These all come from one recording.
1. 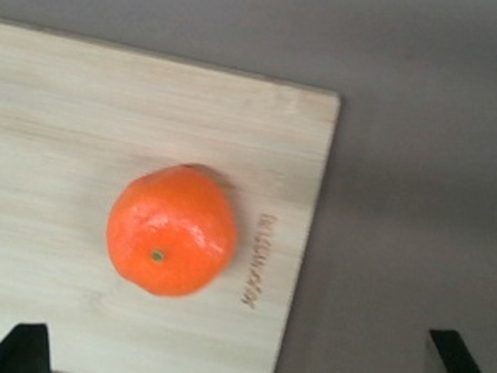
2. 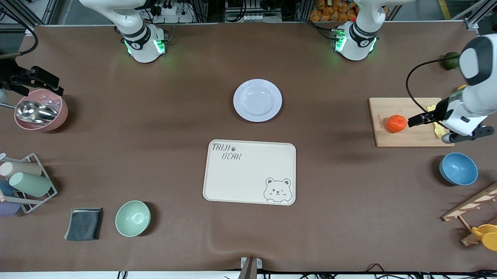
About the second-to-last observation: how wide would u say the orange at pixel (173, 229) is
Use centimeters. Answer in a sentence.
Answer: The real-world width of the orange at pixel (173, 229) is close to 7.5 centimetres.
